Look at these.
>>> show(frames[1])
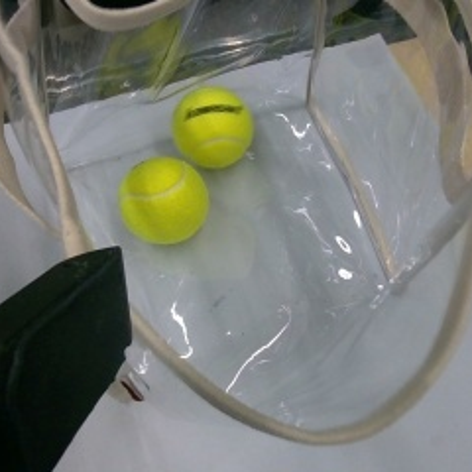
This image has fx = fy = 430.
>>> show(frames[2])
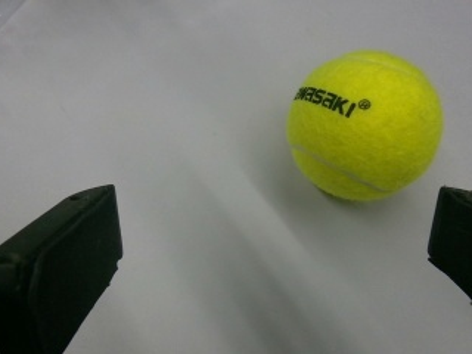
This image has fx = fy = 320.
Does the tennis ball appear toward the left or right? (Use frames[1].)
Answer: left
